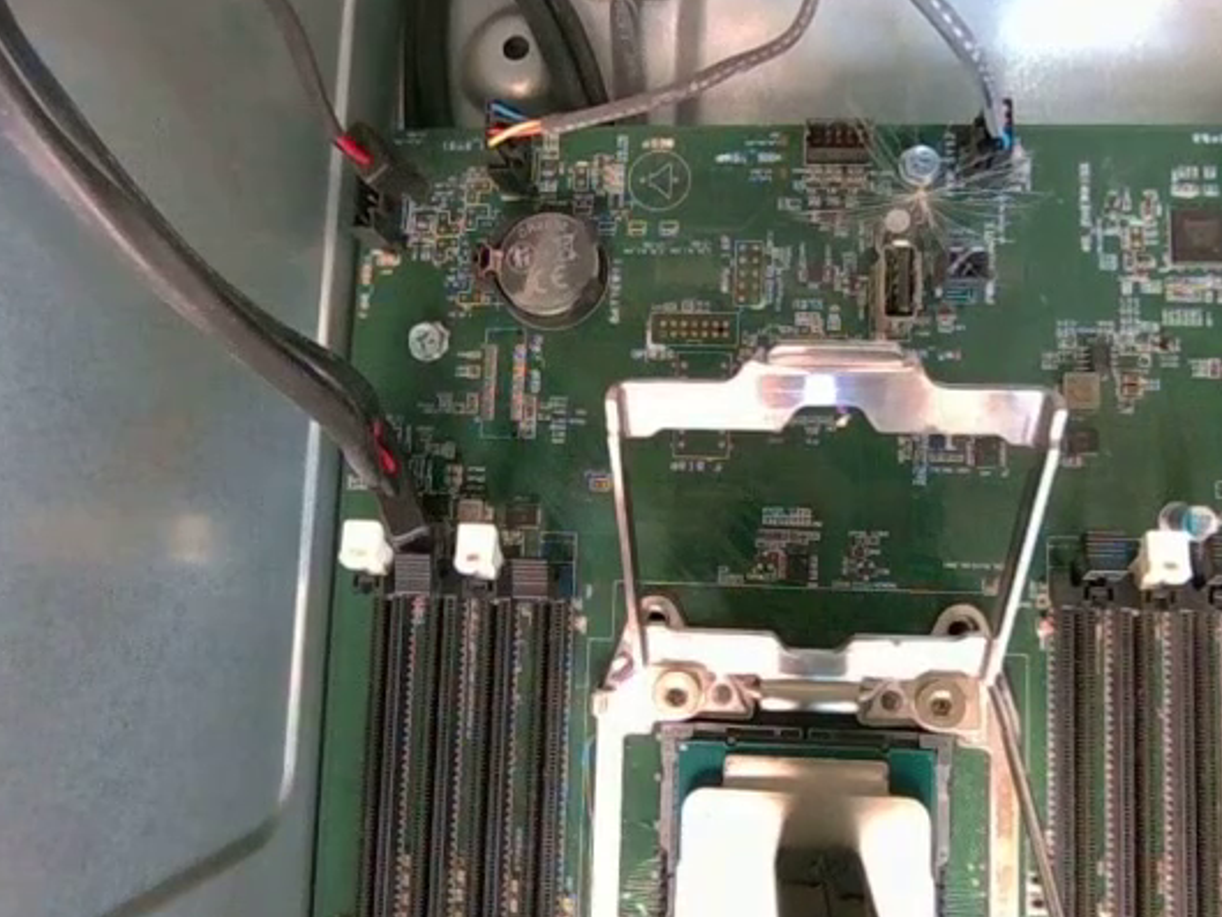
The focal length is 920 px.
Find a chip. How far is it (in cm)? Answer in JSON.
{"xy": [1204, 225], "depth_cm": 17.0}
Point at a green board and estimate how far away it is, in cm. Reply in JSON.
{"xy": [1153, 255], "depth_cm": 17.1}
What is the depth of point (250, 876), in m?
0.154
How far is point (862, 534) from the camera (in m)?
0.169
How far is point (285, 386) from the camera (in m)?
0.121
